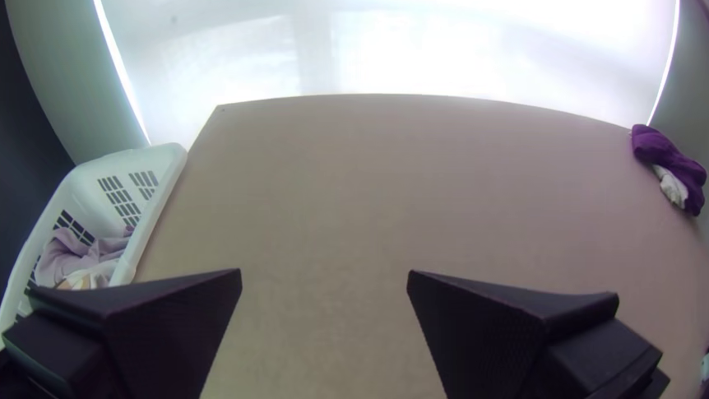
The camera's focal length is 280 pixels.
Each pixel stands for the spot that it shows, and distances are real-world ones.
est. distance the spot at pixel (474,143) to the spot at pixel (549,100) = 47.8 cm
the spot at pixel (474,143) observed depth = 41.3 cm
the spot at pixel (349,215) camera range = 31.8 cm
farther item, the spot at pixel (465,264) vs the spot at pixel (549,100) = the spot at pixel (549,100)
